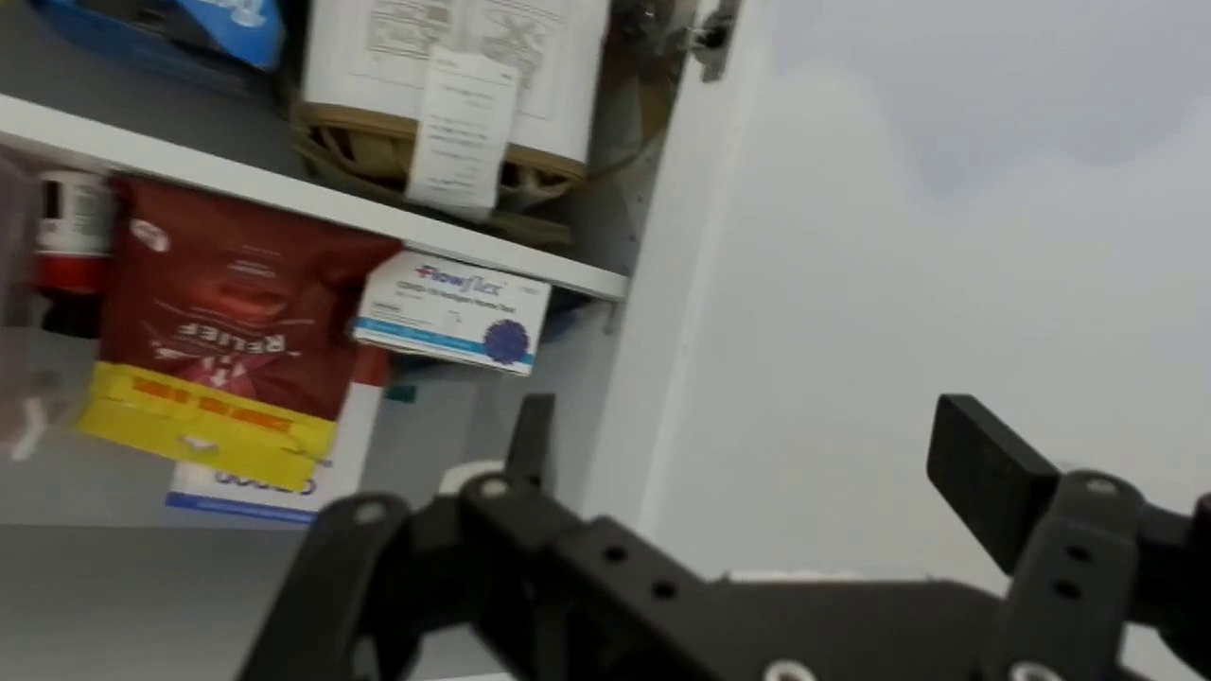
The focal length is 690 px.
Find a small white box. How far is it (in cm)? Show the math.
Location: (454, 313)
Opposite edges: (363, 291), (540, 333)
Size in the image = √((540 - 363)² + (333 - 291)²) = 182 px
Real size ≈ 11.4 cm
Distance from the camera = focal length · real size / size in the image = 690 · 11.4 / 182 = 43.2 cm
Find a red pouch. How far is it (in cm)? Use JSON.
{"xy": [233, 306], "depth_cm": 39.7}
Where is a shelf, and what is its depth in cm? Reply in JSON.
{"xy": [311, 200], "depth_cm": 37.6}
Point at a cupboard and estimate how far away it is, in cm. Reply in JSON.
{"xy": [578, 397], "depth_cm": 51.8}
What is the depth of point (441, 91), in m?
0.41
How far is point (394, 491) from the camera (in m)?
0.68
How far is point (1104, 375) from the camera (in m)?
0.24
